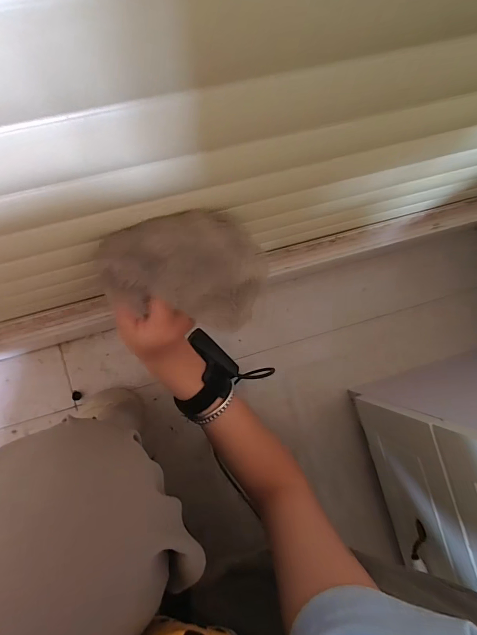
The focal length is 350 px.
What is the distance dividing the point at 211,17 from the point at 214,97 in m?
0.036

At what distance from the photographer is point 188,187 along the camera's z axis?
20.5 centimetres

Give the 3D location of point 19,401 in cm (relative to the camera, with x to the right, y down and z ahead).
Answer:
(-34.9, 13.5, 55.3)

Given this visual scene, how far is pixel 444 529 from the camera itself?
0.403 metres

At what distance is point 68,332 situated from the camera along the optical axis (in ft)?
1.867

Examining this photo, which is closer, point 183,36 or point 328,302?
point 183,36

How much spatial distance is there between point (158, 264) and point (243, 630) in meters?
0.345

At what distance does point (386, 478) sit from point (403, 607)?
32.0cm

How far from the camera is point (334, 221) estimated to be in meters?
0.387

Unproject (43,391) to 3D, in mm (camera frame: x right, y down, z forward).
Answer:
(-314, 120, 558)

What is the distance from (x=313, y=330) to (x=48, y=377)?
17.67 inches

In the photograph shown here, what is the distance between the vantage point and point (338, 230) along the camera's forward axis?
41.8 centimetres

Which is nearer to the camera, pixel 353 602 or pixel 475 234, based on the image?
pixel 353 602

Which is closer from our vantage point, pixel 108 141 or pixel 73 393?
pixel 108 141

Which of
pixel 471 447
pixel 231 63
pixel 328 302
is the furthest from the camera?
pixel 328 302

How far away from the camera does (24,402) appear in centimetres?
55.3

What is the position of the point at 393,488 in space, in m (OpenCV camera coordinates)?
(0.230, 0.255, 0.515)

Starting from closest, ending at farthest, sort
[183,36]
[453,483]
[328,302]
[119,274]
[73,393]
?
[183,36] < [119,274] < [453,483] < [73,393] < [328,302]

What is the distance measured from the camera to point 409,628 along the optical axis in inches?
8.44

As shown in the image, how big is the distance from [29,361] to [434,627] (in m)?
0.587

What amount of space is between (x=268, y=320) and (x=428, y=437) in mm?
296

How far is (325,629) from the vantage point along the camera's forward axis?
0.756ft

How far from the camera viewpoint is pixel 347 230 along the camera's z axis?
42.8 centimetres
